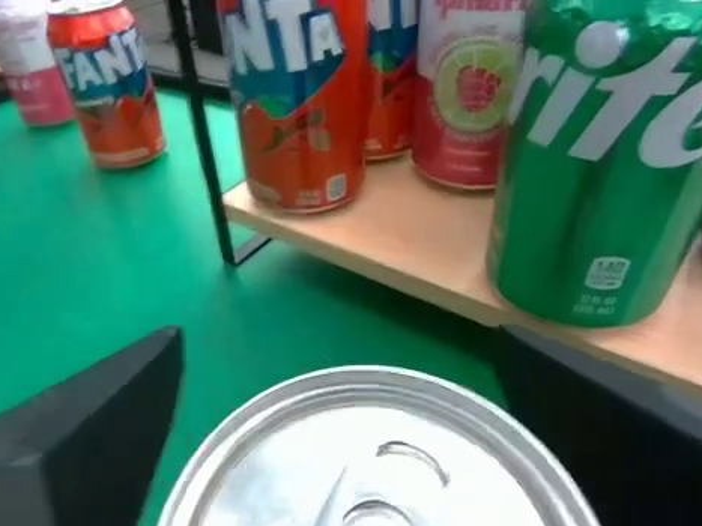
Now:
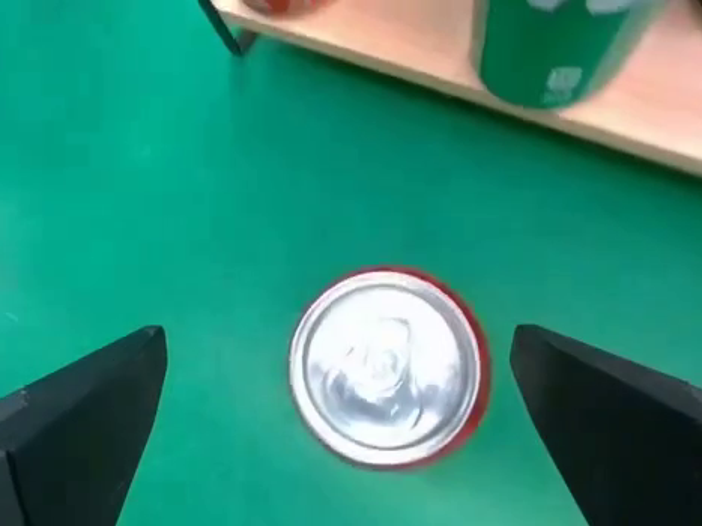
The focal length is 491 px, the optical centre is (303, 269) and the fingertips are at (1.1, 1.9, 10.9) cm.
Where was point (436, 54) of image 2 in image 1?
[448, 269]
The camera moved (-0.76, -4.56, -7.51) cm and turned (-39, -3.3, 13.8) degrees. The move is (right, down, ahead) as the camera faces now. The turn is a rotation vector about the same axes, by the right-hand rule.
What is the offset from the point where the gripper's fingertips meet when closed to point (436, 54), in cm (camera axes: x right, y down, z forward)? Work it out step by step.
Same point in image 1: (448, 269)
Lens distortion: small
Corrected for the turn = (448, 269) rotated by (39, 3.3, -13.8) degrees = (477, -189)
Parallax in y = -189 − 54 = -243 px
Pixels from centre = -189 − 269 = -458 px
Depth = (focal length × move down − pixels from centre × move ahead) ÷ parallax = (491 × (-4.56) − (-458) × (-7.51)) ÷ (-243) = (-2238.96 − 3439.58) ÷ (-243) = -5678.54 ÷ (-243) = 23.4 cm
Right of the camera = (x − centre x) × depth ÷ focal length = (436 − 303) × 23.4 ÷ 491 = 6.3 cm
Down from the camera = (y − centre y) × depth ÷ focal length = (54 − 269) × 23.4 ÷ 491 = -10.2 cm
From the fingertips = (right, down, depth) − fingertips = (6.3, -10.2, 23.4) − (1.1, 1.9, 10.9) = (5.2, -12.1, 12.5) cm
If I closed now, would that point be between the fingertips? no
